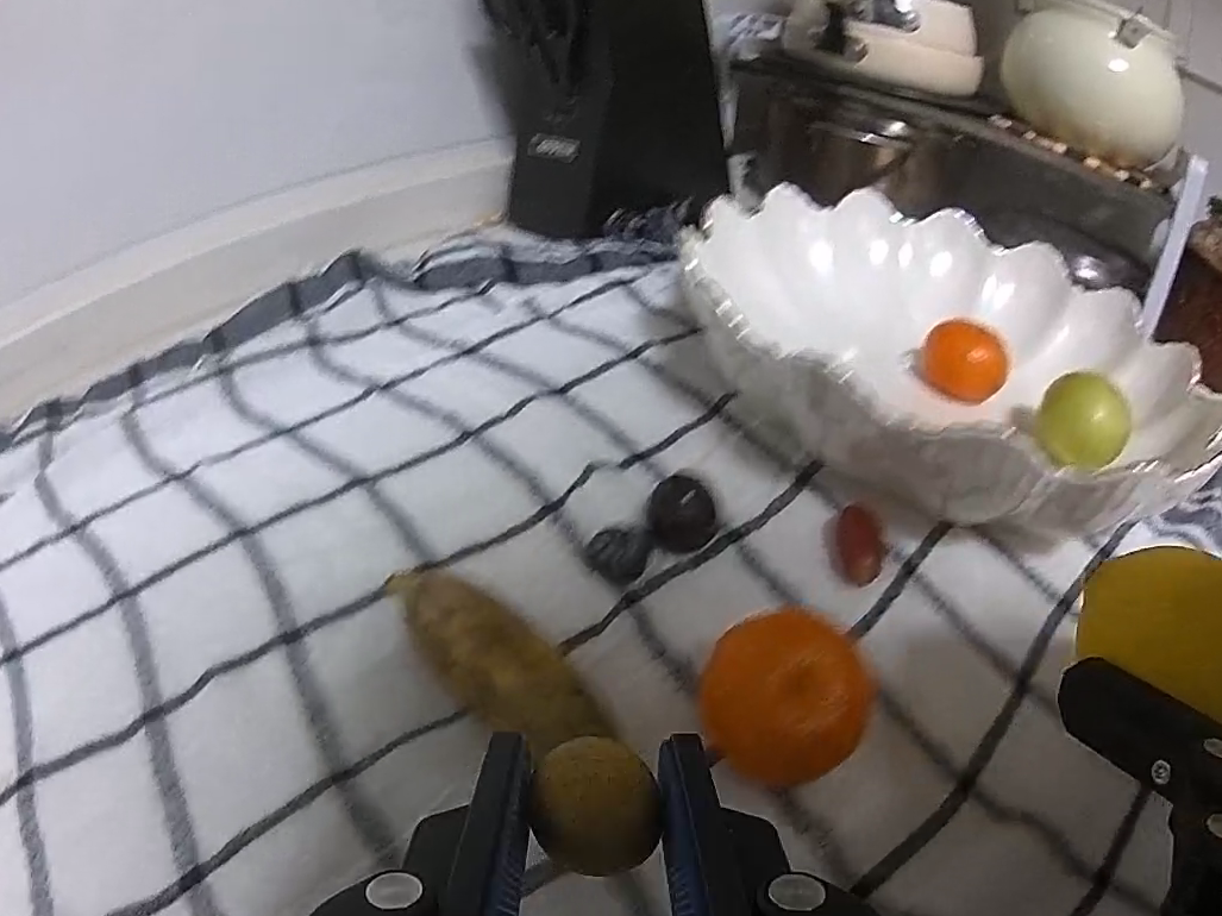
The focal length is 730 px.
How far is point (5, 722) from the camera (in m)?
0.20
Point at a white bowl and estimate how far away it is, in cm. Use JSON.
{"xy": [794, 262], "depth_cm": 38.7}
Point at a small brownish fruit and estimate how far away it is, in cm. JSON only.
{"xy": [597, 805], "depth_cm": 10.9}
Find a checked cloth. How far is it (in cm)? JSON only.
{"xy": [127, 595], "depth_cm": 24.2}
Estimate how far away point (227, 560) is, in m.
0.26
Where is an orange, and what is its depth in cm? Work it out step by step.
Pixel: (788, 696)
Endpoints: (744, 619), (823, 776)
Apparent span = sqrt((823 - 744)**2 + (776 - 619)**2) = 176 px
True span ~ 4.8 cm
Distance from the camera = focal length * true span / apparent span = 730 * 4.8 / 176 = 19.9 cm
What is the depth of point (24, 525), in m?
0.27
